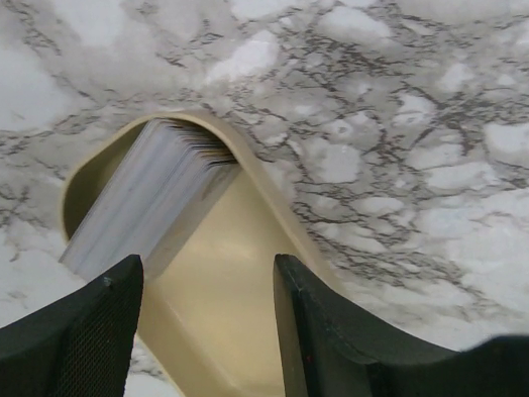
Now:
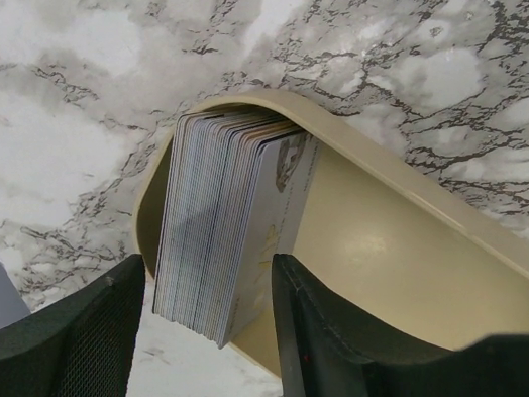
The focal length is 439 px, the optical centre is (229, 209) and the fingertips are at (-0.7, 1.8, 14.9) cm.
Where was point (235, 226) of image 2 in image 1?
[162, 217]
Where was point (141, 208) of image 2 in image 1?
[79, 172]
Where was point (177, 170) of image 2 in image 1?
[134, 157]
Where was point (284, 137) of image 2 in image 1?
[224, 163]
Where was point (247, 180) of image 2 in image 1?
[188, 186]
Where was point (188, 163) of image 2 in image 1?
[146, 155]
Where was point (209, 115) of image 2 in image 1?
[173, 124]
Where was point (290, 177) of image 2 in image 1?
[211, 191]
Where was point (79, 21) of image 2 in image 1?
out of view
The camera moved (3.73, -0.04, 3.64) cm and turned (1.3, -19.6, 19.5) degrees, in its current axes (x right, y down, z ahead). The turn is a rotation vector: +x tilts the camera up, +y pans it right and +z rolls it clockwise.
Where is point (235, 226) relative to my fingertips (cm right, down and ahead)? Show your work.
In image 1: (162, 217)
Lens distortion: small
Corrected for the turn = (162, 217) rotated by (-1.3, 19.6, -19.5) degrees = (319, 223)
Disparity in x = 319 - 235 = 84 px
Pixels from centre = 319 - 229 = 90 px
Depth = (focal length * move right - pixels from centre * move ahead) / disparity = (439 * 3.73 - 90 * 3.64) / 84 = (1637.47 - 327.6) / 84 = 1309.87 / 84 = 15.6 cm
Right of the camera = (x - centre x) * depth / focal length = (235 - 229) * 15.6 / 439 = 0.2 cm
Down from the camera = (y - centre y) * depth / focal length = (226 - 209) * 15.6 / 439 = 0.6 cm
Offset = (right, down, depth) - fingertips = (0.2, 0.6, 15.6) - (-0.7, 1.8, 14.9) = (0.9, -1.2, 0.7) cm
Between the fingers? maybe
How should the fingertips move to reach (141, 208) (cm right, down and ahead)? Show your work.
In image 1: (79, 172)
Lens distortion: small
Corrected for the turn = (79, 172) rotated by (-1.3, 19.6, -19.5) degrees = (230, 208)
Disparity in x = 230 - 141 = 89 px
Pixels from centre = 230 - 229 = 1 px
Depth = (focal length * move right - pixels from centre * move ahead) / disparity = (439 * 3.73 - 1 * 3.64) / 89 = (1637.47 - 3.64) / 89 = 1633.83 / 89 = 18.4 cm
Right of the camera = (x - centre x) * depth / focal length = (141 - 229) * 18.4 / 439 = -3.7 cm
Down from the camera = (y - centre y) * depth / focal length = (208 - 209) * 18.4 / 439 = 0.0 cm
Offset = (right, down, depth) - fingertips = (-3.7, 0.0, 18.4) - (-0.7, 1.8, 14.9) = (-3.0, -1.8, 3.5) cm
Between the fingers? no
